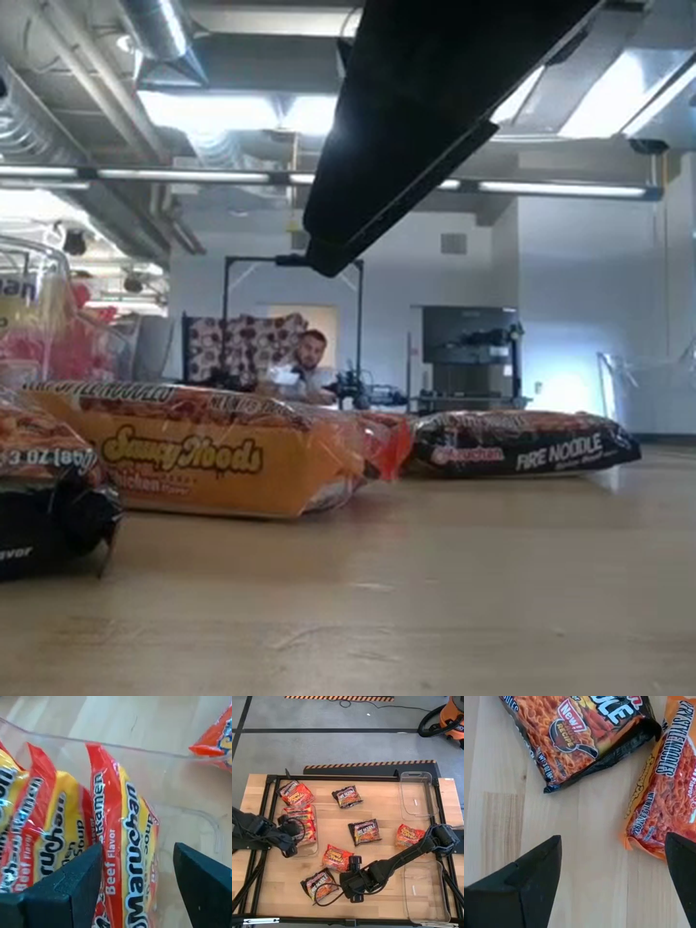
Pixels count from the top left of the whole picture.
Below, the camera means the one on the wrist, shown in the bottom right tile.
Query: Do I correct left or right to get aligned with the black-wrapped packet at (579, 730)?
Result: Left.
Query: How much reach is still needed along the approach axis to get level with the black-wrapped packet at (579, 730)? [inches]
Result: Roughly 2.8 inches.
